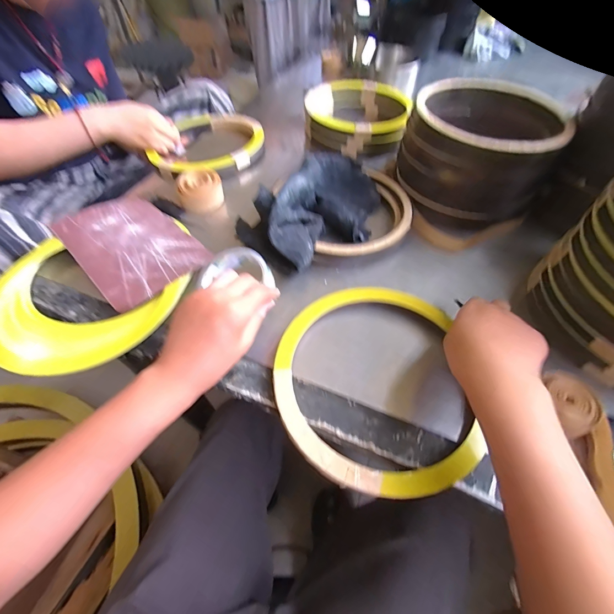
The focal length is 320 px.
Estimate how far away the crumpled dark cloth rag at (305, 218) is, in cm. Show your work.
Endpoints: (245, 246), (360, 165)
Physical size ≈ 21.1 cm
Apparent size = √((360 − 245)² + (246 − 165)²) = 141 px
Depth = focal length × physical size ÷ apparent size = 320 × 21.1 ÷ 141 = 47.9 cm
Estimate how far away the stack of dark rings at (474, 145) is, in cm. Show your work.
Endpoints: (402, 138), (572, 138)
Physical size ≈ 27.5 cm
Apparent size = 572 − 402 = 170 px
Depth = focal length × physical size ÷ apparent size = 320 × 27.5 ÷ 170 = 51.8 cm
